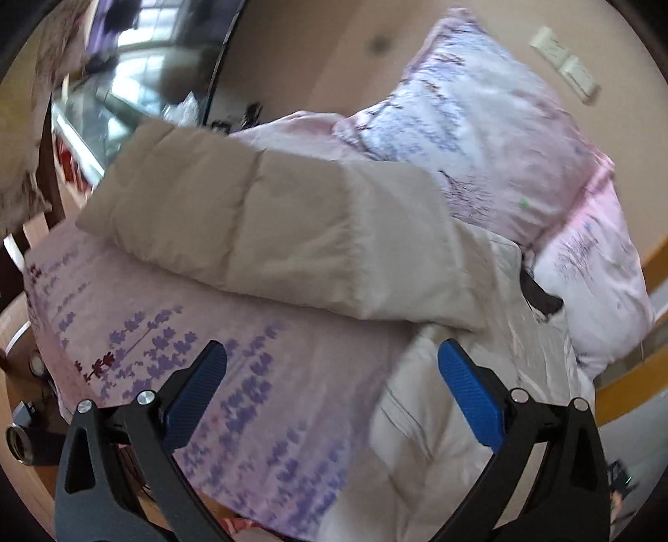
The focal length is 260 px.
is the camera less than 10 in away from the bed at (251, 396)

Yes

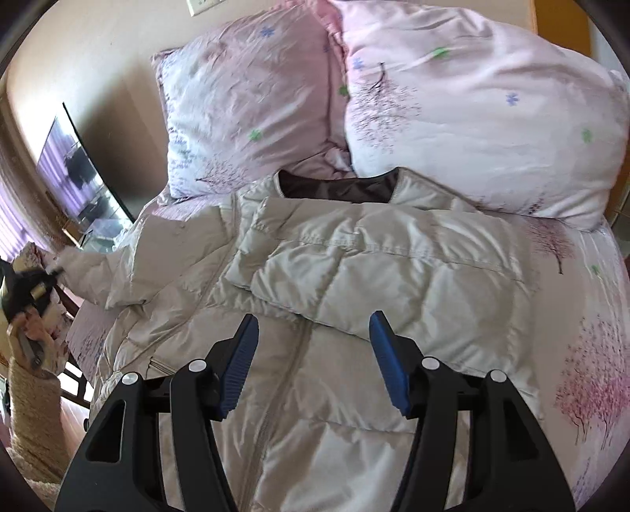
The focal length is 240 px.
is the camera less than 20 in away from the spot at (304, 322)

Yes

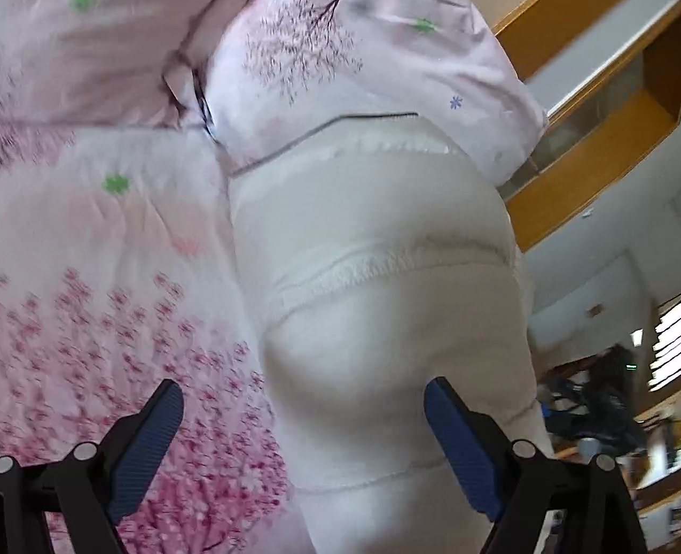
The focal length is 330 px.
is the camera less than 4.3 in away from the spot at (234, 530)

No

